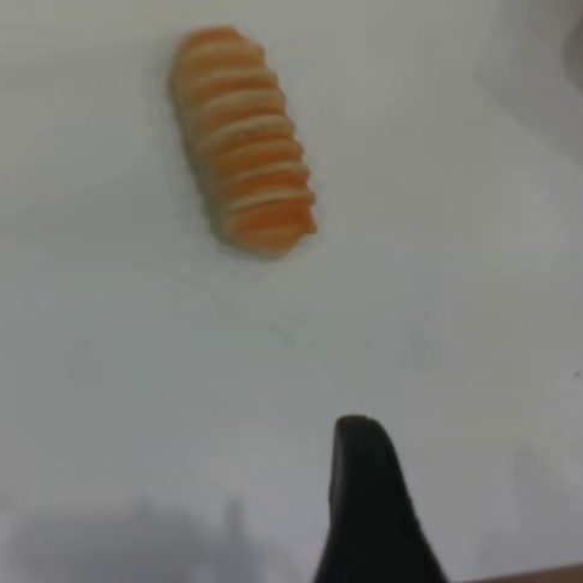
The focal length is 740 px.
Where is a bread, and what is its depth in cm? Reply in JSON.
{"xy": [243, 139], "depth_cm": 39.7}
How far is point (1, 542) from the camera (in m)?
0.360
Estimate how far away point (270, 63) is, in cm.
47.0
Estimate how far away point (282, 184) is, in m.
0.395
